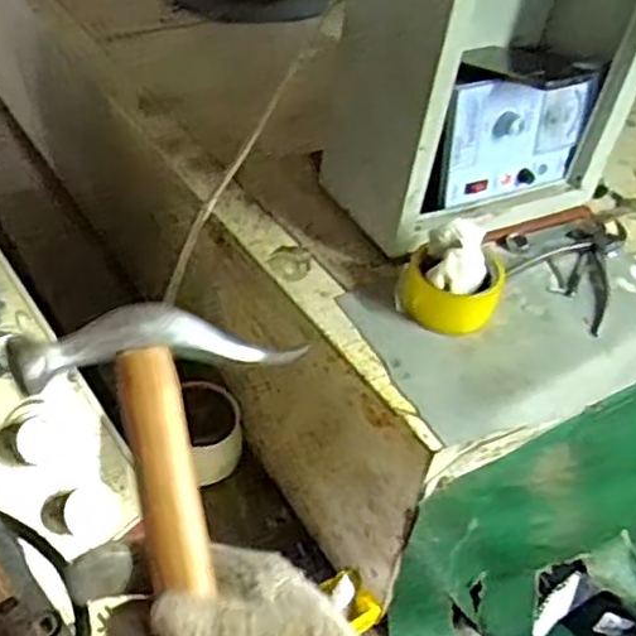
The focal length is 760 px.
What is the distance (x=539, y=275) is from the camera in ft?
2.838

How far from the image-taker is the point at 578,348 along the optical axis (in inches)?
31.26

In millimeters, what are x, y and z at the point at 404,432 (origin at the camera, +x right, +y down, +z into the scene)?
(76, 102, 714)

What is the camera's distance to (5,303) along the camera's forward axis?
0.905 m

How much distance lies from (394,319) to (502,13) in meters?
0.419

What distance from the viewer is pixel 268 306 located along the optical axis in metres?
0.844

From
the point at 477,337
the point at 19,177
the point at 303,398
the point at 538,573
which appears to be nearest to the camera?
the point at 477,337

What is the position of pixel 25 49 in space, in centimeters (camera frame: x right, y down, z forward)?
(-51.2, -47.0, 126.6)

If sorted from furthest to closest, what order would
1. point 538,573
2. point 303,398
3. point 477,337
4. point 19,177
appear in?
point 19,177, point 538,573, point 303,398, point 477,337

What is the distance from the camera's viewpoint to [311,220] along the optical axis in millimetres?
892

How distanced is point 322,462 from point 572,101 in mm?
492

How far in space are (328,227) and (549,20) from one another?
1.264ft

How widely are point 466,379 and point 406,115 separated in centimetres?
26.0

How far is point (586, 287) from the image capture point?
851 mm

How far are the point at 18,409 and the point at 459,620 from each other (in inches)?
22.50

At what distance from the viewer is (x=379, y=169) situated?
2.660 ft

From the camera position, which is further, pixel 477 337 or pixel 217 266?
pixel 217 266

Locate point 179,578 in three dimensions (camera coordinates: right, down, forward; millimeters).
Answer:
(-58, 107, 321)

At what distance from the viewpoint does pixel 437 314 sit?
0.782 m

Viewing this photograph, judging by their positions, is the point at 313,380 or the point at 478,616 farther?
the point at 478,616

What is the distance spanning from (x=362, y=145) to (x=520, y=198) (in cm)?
21.6

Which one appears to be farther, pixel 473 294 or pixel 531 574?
pixel 531 574

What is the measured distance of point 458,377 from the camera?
2.427 feet
